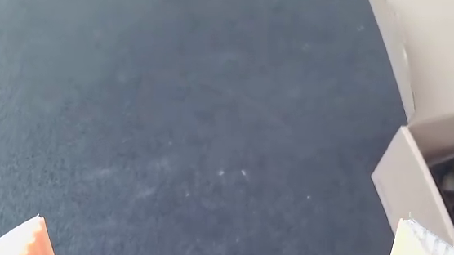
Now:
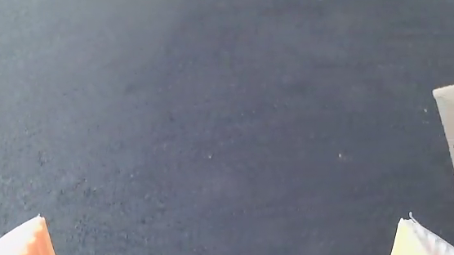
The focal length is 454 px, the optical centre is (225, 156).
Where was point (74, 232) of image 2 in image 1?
[128, 84]
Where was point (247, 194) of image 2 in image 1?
[248, 63]
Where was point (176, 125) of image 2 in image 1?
[198, 24]
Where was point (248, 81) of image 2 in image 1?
[245, 3]
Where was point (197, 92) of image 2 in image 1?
[211, 7]
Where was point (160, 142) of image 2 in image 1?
[188, 33]
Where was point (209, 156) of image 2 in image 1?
[222, 42]
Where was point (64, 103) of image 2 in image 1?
[112, 10]
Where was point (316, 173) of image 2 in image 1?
[291, 54]
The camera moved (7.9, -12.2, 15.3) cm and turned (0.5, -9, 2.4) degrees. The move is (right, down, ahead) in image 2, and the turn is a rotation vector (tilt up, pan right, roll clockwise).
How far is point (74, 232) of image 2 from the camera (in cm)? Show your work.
In image 1: (128, 84)
Lens distortion: too large to triangulate
Depth ≈ 30.7 cm
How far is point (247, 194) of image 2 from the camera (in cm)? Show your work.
In image 1: (248, 63)
Lens distortion: small
Without the rotation = (248, 63) rotated by (-0.5, 9, -2.4) degrees = (317, 63)
Parallax in y = 63 - 194 = -131 px
Pixels from centre = 63 - 156 = -93 px
Depth = (focal length × move down - pixels from centre × move ahead) / parallax = (454 × (-12.2) - (-93) × 15.3) / (-131) = (-5538.8 - (-1422.9)) / (-131) = -4115.9 / (-131) = 31.4 cm
